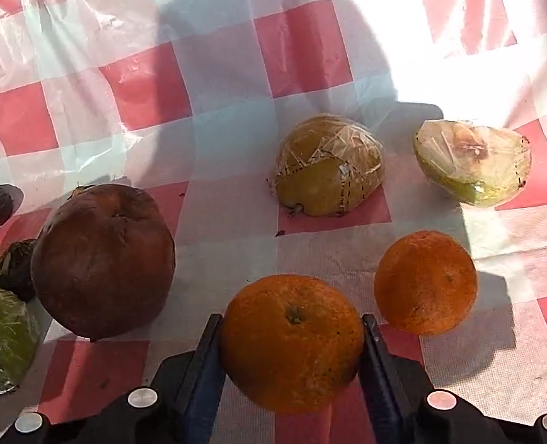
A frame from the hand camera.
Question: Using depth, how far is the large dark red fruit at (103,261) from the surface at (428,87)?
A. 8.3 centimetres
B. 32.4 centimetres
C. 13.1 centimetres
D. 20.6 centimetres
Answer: D

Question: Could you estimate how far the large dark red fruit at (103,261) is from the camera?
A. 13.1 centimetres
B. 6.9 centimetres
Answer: A

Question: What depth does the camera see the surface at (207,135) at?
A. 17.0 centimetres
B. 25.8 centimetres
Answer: B

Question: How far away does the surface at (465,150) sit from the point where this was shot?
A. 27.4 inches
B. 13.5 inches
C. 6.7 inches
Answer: C

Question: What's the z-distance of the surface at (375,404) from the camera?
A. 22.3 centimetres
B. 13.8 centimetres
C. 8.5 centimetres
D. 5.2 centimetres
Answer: C

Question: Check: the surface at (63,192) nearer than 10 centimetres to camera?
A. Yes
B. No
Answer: B

